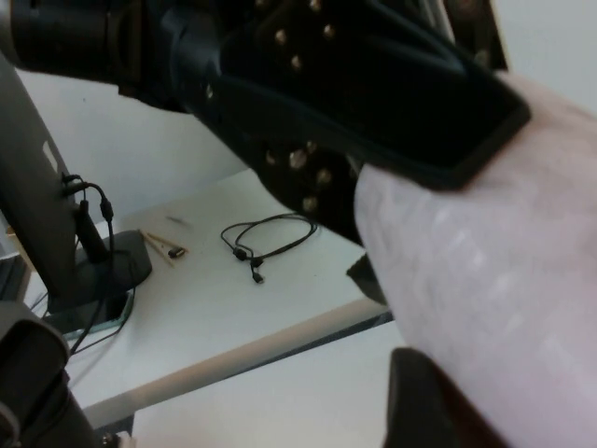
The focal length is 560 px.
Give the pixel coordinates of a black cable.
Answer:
(270,239)

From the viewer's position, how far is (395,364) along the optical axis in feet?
0.35

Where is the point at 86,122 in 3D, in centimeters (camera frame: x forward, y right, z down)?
(101.7, -37.6, -20.2)

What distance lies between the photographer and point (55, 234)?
74.3 centimetres

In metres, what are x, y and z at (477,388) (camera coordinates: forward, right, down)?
(0.104, 0.033, 0.028)

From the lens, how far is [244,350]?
64.3 centimetres

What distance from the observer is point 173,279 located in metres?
0.82

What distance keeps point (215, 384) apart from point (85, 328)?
0.869ft

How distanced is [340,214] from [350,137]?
63mm

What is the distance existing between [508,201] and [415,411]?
46 mm

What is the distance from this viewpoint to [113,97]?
100.1 cm

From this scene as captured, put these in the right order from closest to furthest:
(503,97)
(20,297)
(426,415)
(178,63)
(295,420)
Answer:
(426,415), (503,97), (178,63), (295,420), (20,297)

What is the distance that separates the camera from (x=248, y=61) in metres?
0.15

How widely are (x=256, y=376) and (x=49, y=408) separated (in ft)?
0.65

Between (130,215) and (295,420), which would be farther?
(130,215)

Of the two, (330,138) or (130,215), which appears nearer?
(330,138)

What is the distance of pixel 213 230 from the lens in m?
0.92

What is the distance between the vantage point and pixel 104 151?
1.05 m
